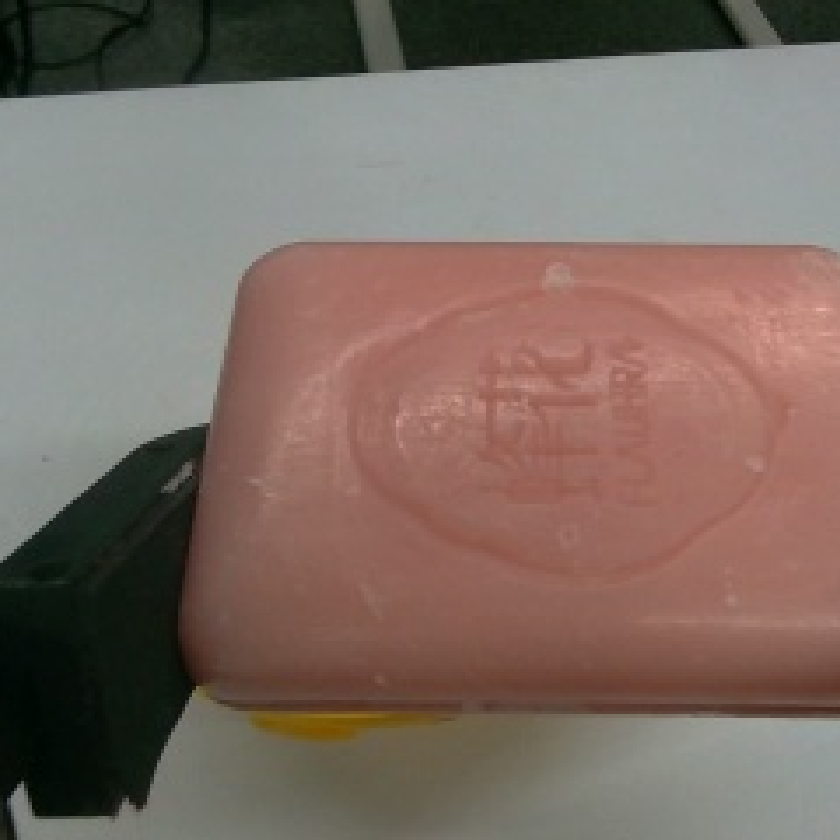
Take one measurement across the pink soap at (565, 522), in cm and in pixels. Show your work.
Real size ≈ 5.0 cm
Endpoints: (564, 707), (567, 245)
Size in pixels = √((567 − 564)² + (707 − 245)²) = 462 px
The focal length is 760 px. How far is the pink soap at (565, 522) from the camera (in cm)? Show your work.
Distance = focal length × real size ÷ size in pixels = 760 × 5.0 ÷ 462 = 8.2 cm
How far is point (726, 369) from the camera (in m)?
0.082
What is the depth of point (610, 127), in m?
0.327
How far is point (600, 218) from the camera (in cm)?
29.8
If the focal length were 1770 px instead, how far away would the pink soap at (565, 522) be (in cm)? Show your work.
Distance = focal length × real size ÷ size in pixels = 1770 × 5.0 ÷ 462 = 19.2 cm
